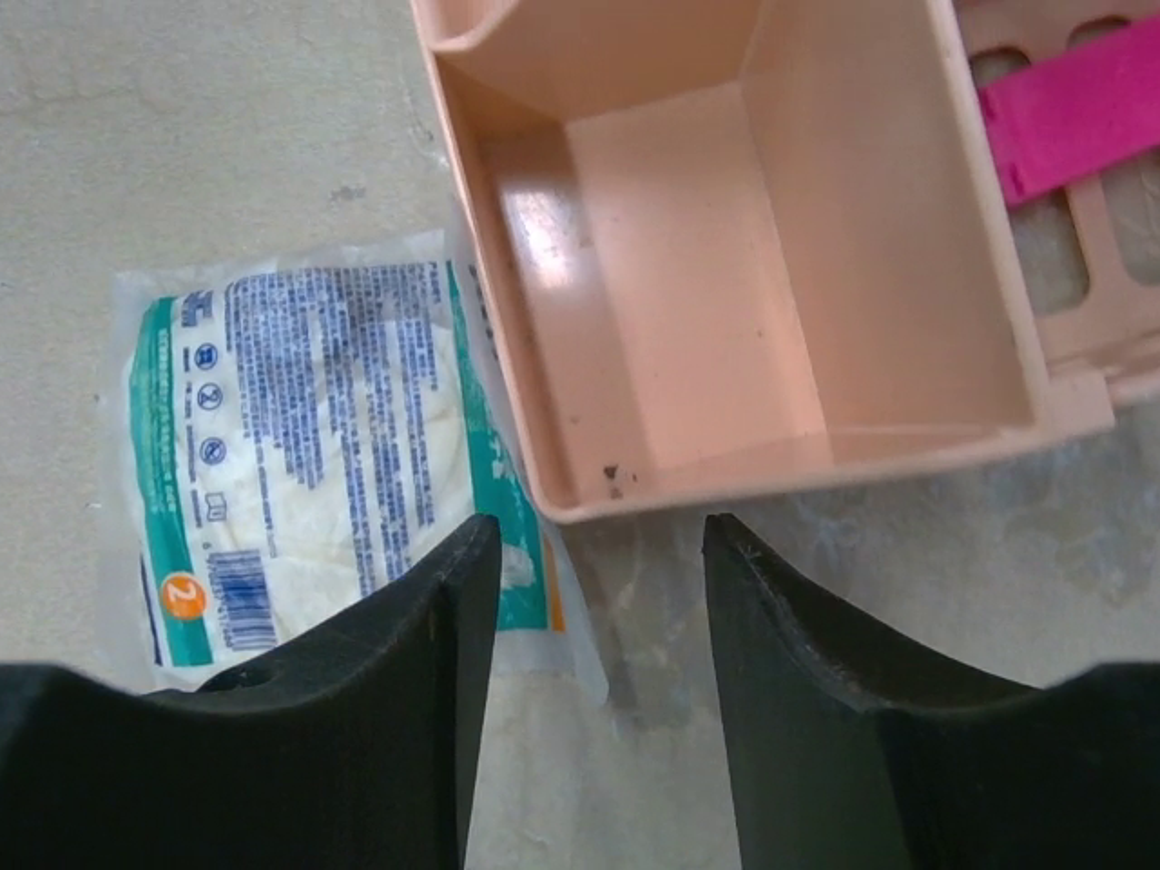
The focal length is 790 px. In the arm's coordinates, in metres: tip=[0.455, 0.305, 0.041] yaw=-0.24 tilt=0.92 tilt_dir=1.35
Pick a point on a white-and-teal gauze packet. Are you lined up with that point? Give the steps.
White-and-teal gauze packet: at (298, 435)
Spot straight below the gripper: (600, 528)
Error right in the picture: about -0.062 m
Error up in the picture: about 0.018 m
Picture right, in the arm's axes = (cos(yaw), sin(yaw)) = (cos(-0.24), sin(-0.24)) = (0.971, -0.238)
Picture up, in the arm's axes = (-sin(yaw), cos(yaw)) = (0.238, 0.971)
Move = error right * picture right + error up * picture up = -0.062 * (0.971, -0.238) + 0.018 * (0.238, 0.971) = (-0.056, 0.032) m
New position = tip + move = (0.455, 0.305) + (-0.056, 0.032) = (0.399, 0.337) m
Distance to move = sqrt((-0.056)^2 + 0.032^2) = 0.064 m
Lined up (within 0.02 m)? 0.064 >= 0.02, so no
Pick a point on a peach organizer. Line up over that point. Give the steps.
Peach organizer: at (733, 274)
Spot straight below the gripper: (600, 528)
Error right in the picture: about 0.028 m
Error up in the picture: about 0.053 m
Picture right, in the arm's axes = (cos(yaw), sin(yaw)) = (cos(-0.24), sin(-0.24)) = (0.971, -0.238)
Picture up, in the arm's axes = (-sin(yaw), cos(yaw)) = (0.238, 0.971)
Move = error right * picture right + error up * picture up = 0.028 * (0.971, -0.238) + 0.053 * (0.238, 0.971) = (0.040, 0.045) m
New position = tip + move = (0.455, 0.305) + (0.040, 0.045) = (0.495, 0.350) m
Distance to move = sqrt(0.040^2 + 0.045^2) = 0.060 m
Lined up already (within 0.02 m)? 0.060 >= 0.02, so no
